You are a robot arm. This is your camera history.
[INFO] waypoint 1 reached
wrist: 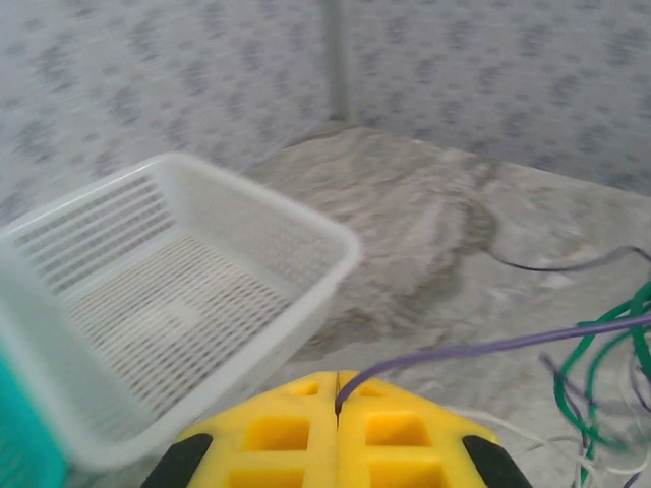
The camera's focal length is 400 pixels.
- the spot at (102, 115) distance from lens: 50.4 cm.
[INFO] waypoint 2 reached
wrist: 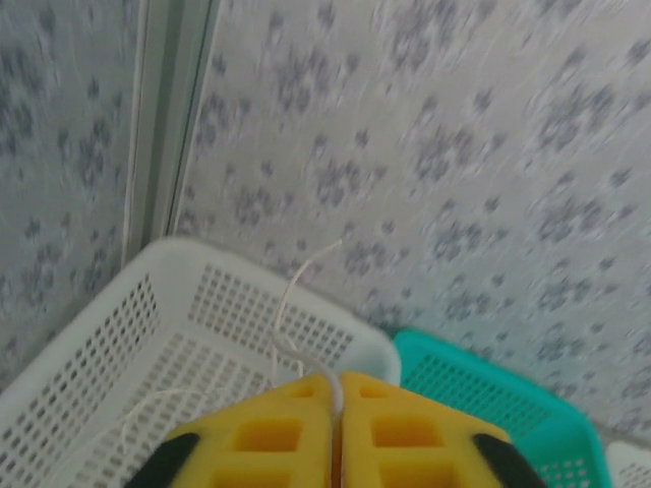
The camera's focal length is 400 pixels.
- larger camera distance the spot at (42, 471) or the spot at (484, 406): The spot at (484, 406).
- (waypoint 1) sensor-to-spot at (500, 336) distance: 39.1 cm.
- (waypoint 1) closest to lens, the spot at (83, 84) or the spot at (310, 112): The spot at (83, 84).
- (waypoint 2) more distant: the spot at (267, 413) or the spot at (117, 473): The spot at (117, 473).
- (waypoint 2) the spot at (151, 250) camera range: 36.0 cm.
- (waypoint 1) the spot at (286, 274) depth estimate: 45.0 cm.
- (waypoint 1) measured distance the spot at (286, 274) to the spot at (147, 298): 17.0 cm.
